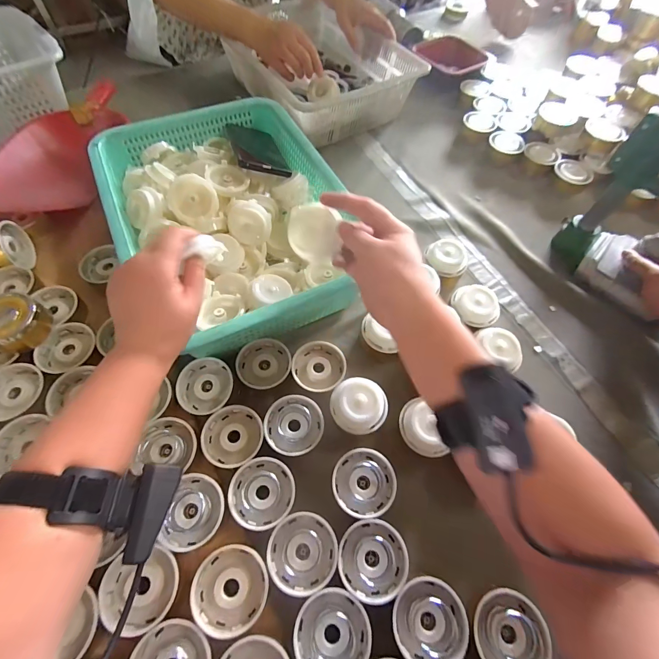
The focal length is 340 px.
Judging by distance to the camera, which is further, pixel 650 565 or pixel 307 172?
pixel 307 172

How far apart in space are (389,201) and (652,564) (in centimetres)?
55.2

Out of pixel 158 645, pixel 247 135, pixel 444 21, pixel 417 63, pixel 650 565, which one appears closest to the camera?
pixel 650 565

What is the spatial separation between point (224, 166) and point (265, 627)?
20.70 inches

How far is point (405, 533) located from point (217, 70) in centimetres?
100.6

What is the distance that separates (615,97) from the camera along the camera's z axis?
0.686m

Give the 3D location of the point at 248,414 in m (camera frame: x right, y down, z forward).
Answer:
(-0.097, 0.102, 0.406)

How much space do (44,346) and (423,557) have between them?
0.506 meters

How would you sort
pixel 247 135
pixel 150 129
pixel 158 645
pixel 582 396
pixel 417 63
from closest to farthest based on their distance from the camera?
pixel 158 645, pixel 582 396, pixel 150 129, pixel 247 135, pixel 417 63

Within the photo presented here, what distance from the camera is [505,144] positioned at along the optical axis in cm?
65.1

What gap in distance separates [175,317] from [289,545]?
0.247 m

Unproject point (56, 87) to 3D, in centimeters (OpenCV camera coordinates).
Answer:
(-47.3, -41.8, 59.1)

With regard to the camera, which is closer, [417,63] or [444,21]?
[417,63]

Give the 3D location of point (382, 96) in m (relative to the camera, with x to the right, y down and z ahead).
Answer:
(0.099, -0.438, 0.644)

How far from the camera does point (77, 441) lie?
24.3 centimetres

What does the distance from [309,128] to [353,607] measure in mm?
685

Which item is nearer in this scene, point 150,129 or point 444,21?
point 150,129

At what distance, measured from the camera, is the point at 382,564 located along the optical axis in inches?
13.01

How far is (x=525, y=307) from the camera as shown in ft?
1.682

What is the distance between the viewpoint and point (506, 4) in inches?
32.68

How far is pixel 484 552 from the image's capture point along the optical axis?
1.123 ft

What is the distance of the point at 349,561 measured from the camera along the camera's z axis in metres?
0.342

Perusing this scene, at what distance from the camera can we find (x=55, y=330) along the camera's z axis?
1.377ft
